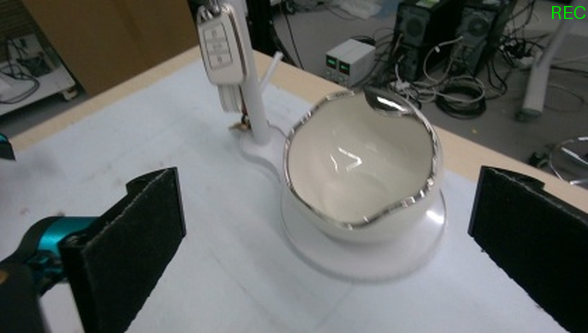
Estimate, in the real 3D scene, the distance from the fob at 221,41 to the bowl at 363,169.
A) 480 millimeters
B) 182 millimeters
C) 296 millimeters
B) 182 millimeters
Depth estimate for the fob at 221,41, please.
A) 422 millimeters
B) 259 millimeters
B) 259 millimeters
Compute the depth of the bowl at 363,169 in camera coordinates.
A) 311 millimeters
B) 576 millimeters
A) 311 millimeters
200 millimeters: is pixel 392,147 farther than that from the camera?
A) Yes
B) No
A) Yes
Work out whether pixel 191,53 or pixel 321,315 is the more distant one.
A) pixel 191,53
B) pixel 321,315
A) pixel 191,53
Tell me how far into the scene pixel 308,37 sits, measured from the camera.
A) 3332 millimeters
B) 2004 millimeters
B) 2004 millimeters
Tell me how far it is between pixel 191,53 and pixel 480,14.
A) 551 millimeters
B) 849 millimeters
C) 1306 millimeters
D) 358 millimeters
C) 1306 millimeters
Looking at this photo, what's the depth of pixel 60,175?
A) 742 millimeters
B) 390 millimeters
B) 390 millimeters
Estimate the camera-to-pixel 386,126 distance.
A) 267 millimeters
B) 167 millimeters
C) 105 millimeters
A) 267 millimeters
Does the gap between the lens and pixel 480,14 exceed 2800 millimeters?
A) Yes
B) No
B) No
